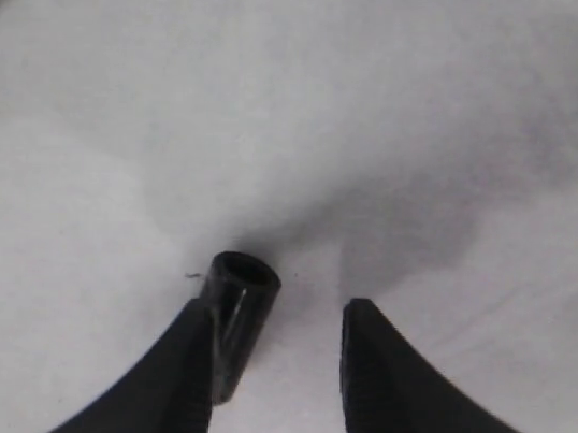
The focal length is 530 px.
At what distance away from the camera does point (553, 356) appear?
0.468 ft

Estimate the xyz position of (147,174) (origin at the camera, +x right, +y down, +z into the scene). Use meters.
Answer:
(-0.036, -0.011, 0.135)

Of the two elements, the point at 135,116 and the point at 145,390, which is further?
the point at 135,116

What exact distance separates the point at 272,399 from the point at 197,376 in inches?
2.44

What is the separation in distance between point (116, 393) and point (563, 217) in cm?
10.9

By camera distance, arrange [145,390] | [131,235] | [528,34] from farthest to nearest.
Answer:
1. [131,235]
2. [528,34]
3. [145,390]

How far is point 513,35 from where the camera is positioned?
0.119 meters

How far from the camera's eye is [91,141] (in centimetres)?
13.3

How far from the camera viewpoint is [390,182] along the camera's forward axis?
13.1cm

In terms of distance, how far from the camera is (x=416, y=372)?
3.37 inches

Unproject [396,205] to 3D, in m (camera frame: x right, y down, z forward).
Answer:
(0.027, -0.003, 0.133)

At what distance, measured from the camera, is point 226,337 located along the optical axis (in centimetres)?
12.9

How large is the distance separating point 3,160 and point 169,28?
2.21 inches

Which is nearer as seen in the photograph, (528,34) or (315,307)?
(528,34)

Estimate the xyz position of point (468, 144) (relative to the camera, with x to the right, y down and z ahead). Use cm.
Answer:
(4.3, -1.7, 12.7)

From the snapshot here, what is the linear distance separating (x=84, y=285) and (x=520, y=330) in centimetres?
11.6

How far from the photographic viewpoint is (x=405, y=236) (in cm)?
13.5

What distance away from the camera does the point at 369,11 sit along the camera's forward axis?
12.0cm

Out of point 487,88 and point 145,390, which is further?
point 487,88

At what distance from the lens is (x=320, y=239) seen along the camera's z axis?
0.450 ft

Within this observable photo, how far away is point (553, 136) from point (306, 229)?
0.063 metres

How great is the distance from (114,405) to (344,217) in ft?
0.249

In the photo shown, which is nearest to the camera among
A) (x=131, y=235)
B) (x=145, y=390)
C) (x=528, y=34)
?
(x=145, y=390)
